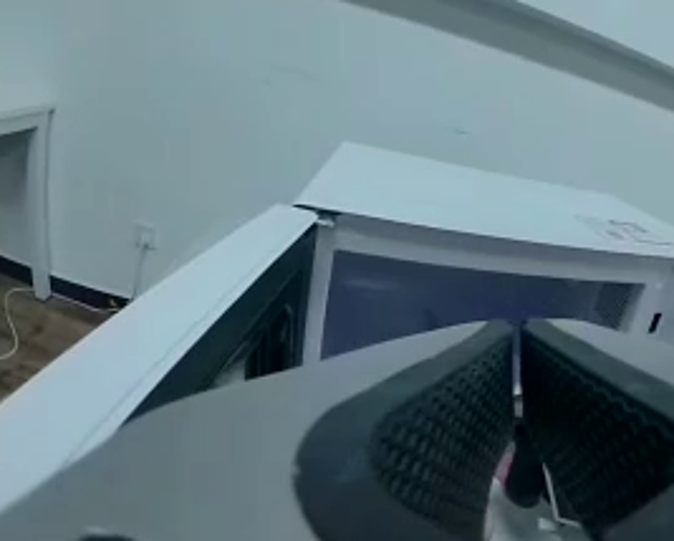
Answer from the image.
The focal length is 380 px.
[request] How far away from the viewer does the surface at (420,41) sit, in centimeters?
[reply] I'd estimate 112.2 cm.
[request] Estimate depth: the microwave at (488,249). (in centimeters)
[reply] Approximately 27.7 cm.
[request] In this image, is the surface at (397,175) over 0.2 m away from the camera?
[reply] Yes.
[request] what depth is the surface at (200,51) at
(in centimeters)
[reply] The surface at (200,51) sits about 119.2 cm away.
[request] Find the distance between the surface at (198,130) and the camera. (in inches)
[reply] Approximately 51.6 in.
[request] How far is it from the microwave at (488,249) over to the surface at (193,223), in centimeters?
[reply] Around 135.3 cm, point to point.
